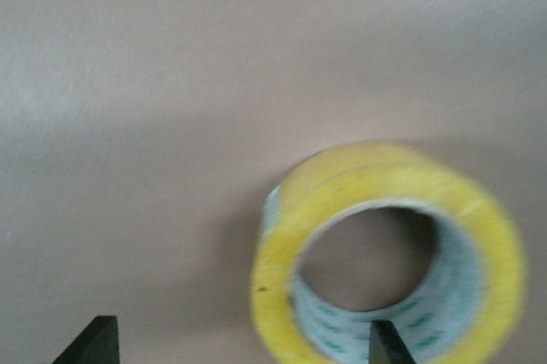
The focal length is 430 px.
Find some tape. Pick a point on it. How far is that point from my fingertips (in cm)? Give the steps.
Where the fingertips would meet: pixel (244, 342), depth: about 16.4 cm
Tape: pixel (452, 322), depth: about 19.1 cm
Ahead = object depth - fingertip depth = 19.1 - 16.4 = 2.7 cm
Right of the fingertips: about 9.2 cm
Down from the fingertips: about 0.1 cm
Straight-line distance = sqrt(ahead^2 + right^2 + down^2) = sqrt(2.7^2 + 9.2^2 + 0.1^2) = 9.6 cm
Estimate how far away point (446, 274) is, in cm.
21.0
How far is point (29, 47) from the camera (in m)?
0.199
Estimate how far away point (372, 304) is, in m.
0.229
